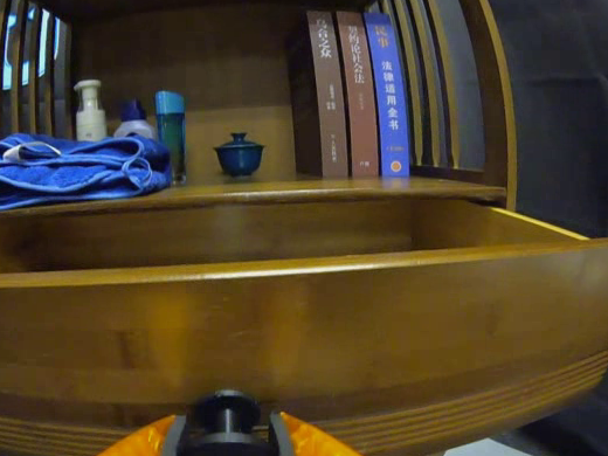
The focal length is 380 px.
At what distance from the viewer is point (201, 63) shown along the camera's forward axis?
22.89 inches

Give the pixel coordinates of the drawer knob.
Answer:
(225, 415)

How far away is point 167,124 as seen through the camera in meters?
0.46

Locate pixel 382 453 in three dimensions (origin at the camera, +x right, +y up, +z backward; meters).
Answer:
(0.045, -0.123, -0.155)

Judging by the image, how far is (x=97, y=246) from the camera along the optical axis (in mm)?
401

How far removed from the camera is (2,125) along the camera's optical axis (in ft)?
1.18

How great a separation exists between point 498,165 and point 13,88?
56.6 cm

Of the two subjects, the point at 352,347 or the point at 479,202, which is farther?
the point at 479,202

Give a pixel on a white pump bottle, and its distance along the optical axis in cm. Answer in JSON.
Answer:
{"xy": [90, 114], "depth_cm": 45.1}

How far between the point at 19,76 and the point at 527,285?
57.1 centimetres

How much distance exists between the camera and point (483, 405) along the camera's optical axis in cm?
17.0

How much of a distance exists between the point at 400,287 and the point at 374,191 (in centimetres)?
16.9

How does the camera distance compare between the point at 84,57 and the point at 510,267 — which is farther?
the point at 84,57

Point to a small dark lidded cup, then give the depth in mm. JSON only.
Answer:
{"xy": [239, 156], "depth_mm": 512}

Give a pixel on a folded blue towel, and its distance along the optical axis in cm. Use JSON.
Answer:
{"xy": [71, 171], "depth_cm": 28.8}

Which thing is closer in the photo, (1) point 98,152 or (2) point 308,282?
(2) point 308,282

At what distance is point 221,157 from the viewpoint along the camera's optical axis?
51.8cm

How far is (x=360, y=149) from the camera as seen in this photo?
48.8 centimetres

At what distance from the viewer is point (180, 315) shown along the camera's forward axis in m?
0.13

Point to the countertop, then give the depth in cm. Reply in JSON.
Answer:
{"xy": [294, 191], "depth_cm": 29.4}

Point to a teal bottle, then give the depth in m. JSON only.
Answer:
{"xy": [171, 132], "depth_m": 0.470}

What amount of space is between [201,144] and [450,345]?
556 millimetres

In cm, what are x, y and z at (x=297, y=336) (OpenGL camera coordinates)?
(-0.2, -4.8, -14.5)
